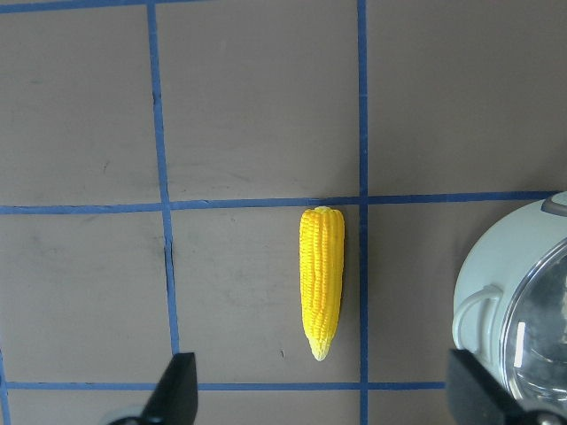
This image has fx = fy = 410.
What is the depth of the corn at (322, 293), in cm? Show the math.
Actual span ≈ 17.9 cm
Endpoints: (322, 206), (322, 359)
Span in the image = 359 − 206 = 153 px
Distance = focal length × actual span ÷ span in the image = 410 × 17.9 ÷ 153 = 48.0 cm
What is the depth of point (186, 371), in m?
0.132
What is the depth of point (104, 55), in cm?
47.8
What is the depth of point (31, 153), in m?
0.499
